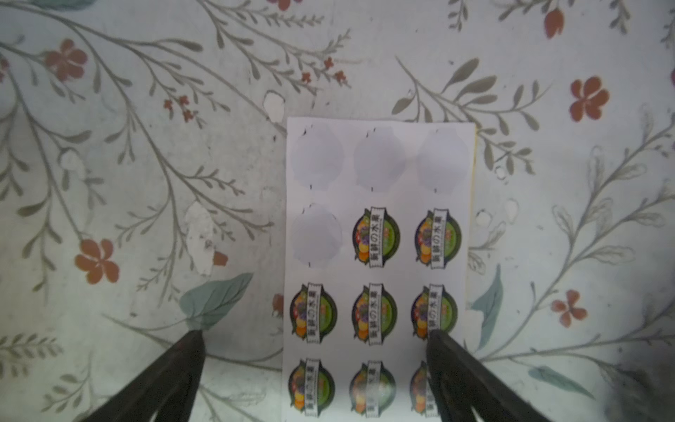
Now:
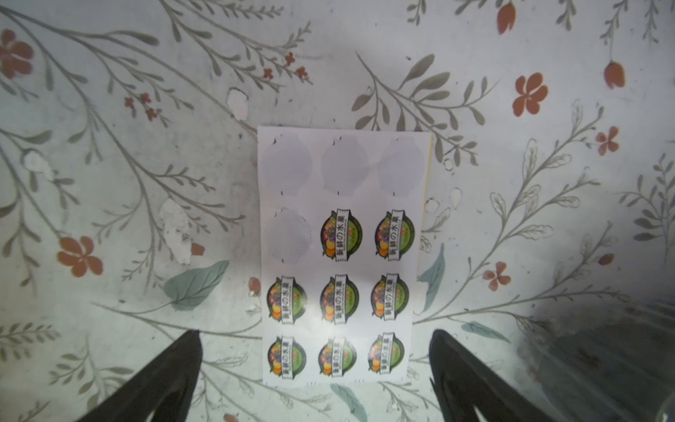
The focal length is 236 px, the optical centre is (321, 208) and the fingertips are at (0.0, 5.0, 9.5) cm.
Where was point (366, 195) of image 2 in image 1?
[403, 191]
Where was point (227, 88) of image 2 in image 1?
[264, 91]
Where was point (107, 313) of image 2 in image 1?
[115, 328]
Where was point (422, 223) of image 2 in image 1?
[470, 230]
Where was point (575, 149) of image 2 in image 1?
[649, 158]
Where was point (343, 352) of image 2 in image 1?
[379, 383]
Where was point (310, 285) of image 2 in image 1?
[341, 295]
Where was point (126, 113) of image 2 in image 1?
[163, 114]
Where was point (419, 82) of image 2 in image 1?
[463, 86]
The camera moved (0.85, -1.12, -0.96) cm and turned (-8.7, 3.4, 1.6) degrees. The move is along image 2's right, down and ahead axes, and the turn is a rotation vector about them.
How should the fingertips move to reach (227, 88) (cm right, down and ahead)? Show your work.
Match in image 1: (264, 91)
Lens distortion: small
With the camera's turn undone = (264, 91) rotated by (8.7, -3.4, -1.6) degrees = (239, 42)
Disparity in y = 42 − 88 = -46 px
Pixels from centre = 42 − 208 = -166 px
Depth = (focal length × move down − pixels from centre × move ahead) ÷ disparity = (236 × (-1.12) − (-166) × (-0.96)) ÷ (-46) = (-264.32 − 159.36) ÷ (-46) = -423.68 ÷ (-46) = 9.2 cm
Right of the camera ≈ -3.6 cm
Down from the camera ≈ -4.4 cm
Offset = (right, down, depth) − fingertips = (-3.6, -4.4, 9.2) − (0.0, 5.0, 9.5) = (-3.6, -9.4, -0.3) cm
Between the fingers? no
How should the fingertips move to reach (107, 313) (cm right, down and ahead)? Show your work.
Match in image 1: (115, 328)
Lens distortion: small
With the camera's turn undone = (115, 328) rotated by (8.7, -3.4, -1.6) degrees = (107, 296)
Disparity in y = 296 − 313 = -17 px
Pixels from centre = 296 − 208 = 88 px
Depth = (focal length × move down − pixels from centre × move ahead) ÷ disparity = (236 × (-1.12) − 88 × (-0.96)) ÷ (-17) = (-264.32 − (-84.48)) ÷ (-17) = -179.84 ÷ (-17) = 10.6 cm
Right of the camera ≈ -9.6 cm
Down from the camera ≈ 4.4 cm
Offset = (right, down, depth) − fingertips = (-9.6, 4.4, 10.6) − (0.0, 5.0, 9.5) = (-9.6, -0.6, 1.1) cm
Between the fingers? no
